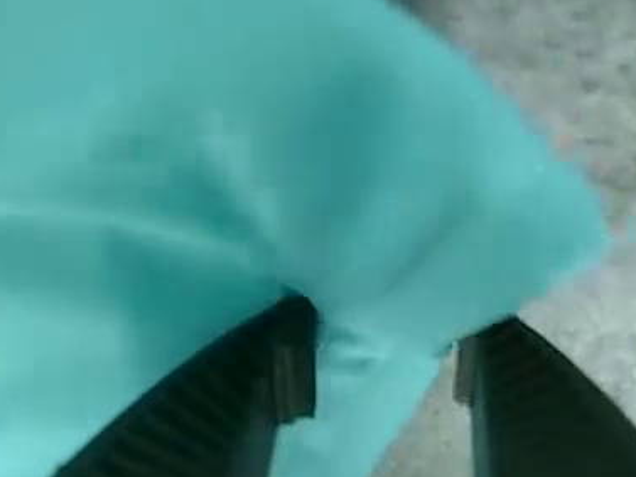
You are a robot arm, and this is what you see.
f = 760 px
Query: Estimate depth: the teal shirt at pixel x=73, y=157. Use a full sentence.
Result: In this image, the depth of the teal shirt at pixel x=73, y=157 is roughly 0.102 m.
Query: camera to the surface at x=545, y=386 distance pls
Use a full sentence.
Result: The estimated depth of the surface at x=545, y=386 from the camera is 0.102 m.
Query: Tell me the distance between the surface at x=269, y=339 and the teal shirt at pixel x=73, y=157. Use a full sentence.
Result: A straight line from the surface at x=269, y=339 to the teal shirt at pixel x=73, y=157 would be 0.039 m long.
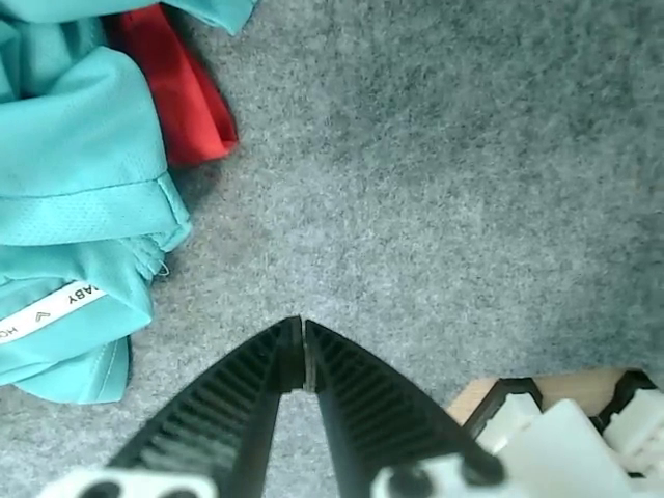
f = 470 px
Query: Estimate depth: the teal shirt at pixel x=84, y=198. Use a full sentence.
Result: In this image, the depth of the teal shirt at pixel x=84, y=198 is roughly 0.136 m.
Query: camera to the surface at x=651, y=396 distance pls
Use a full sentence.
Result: The estimated depth of the surface at x=651, y=396 from the camera is 0.204 m.
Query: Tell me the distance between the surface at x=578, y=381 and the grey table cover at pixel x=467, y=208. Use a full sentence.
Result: A straight line from the surface at x=578, y=381 to the grey table cover at pixel x=467, y=208 would be 0.099 m long.
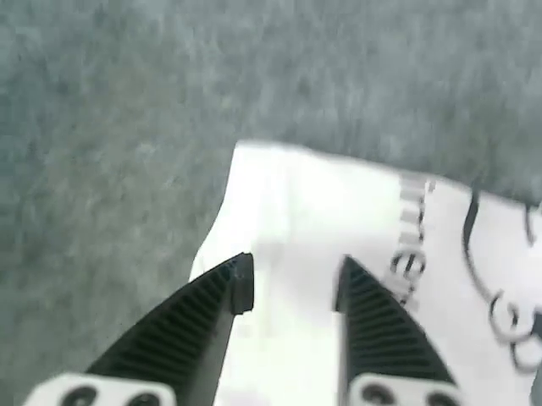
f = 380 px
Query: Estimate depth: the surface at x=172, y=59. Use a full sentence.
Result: In this image, the depth of the surface at x=172, y=59 is roughly 0.159 m.
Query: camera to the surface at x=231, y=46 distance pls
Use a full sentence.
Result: The estimated depth of the surface at x=231, y=46 from the camera is 0.160 m.
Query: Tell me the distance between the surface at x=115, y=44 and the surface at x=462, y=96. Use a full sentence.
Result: A straight line from the surface at x=115, y=44 to the surface at x=462, y=96 would be 0.151 m long.
